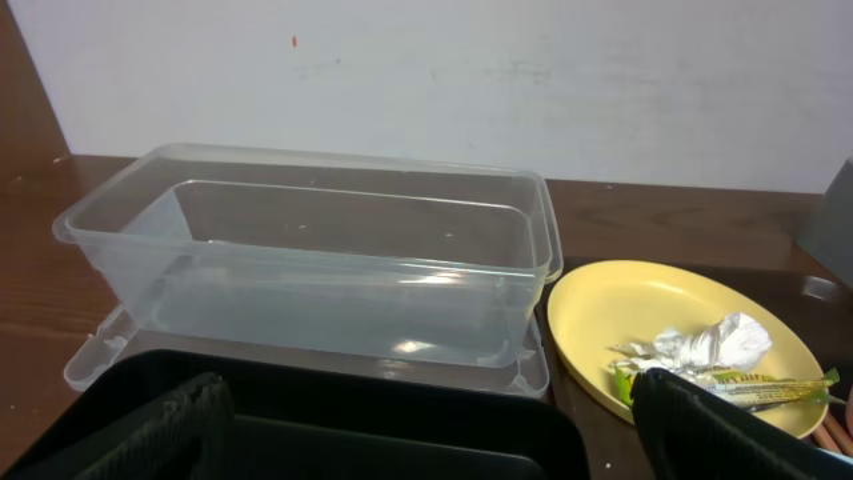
Q1. How much reach is still needed along the approach axis to get level with the yellow plate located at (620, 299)? [cm] Tell me briefly.
A1. 24.7 cm along the approach axis.

Q2. Horizontal alignment with the yellow plate requires moving which way, left or right? Tell me briefly.
A2. Right.

